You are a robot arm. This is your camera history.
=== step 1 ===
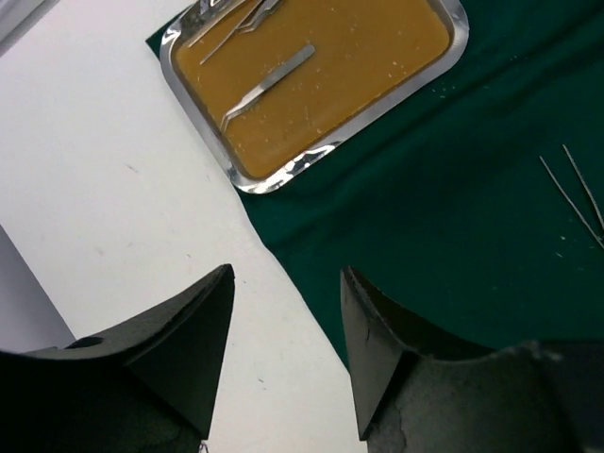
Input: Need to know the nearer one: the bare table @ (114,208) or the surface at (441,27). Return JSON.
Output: {"answer": "surface at (441,27)"}
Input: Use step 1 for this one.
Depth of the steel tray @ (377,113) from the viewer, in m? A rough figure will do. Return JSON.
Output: {"answer_m": 0.34}
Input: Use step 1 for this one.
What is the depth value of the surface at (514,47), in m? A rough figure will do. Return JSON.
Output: {"answer_m": 0.32}
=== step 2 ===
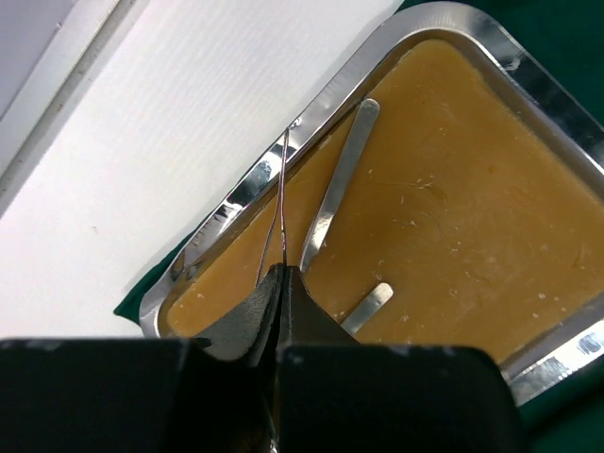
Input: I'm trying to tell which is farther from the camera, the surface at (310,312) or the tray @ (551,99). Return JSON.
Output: {"answer": "tray @ (551,99)"}
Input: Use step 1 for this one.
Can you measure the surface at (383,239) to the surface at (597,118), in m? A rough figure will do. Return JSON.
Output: {"answer_m": 0.21}
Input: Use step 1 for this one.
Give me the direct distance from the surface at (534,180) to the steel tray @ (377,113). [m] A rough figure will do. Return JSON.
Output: {"answer_m": 0.15}
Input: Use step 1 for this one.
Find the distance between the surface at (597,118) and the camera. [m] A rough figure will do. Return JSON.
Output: {"answer_m": 0.32}
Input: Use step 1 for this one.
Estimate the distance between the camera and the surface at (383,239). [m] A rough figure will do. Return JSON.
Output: {"answer_m": 0.37}
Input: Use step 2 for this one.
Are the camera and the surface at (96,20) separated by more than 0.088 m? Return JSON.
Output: {"answer": true}
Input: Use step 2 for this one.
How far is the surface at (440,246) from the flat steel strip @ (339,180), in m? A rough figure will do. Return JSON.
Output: {"answer_m": 0.06}
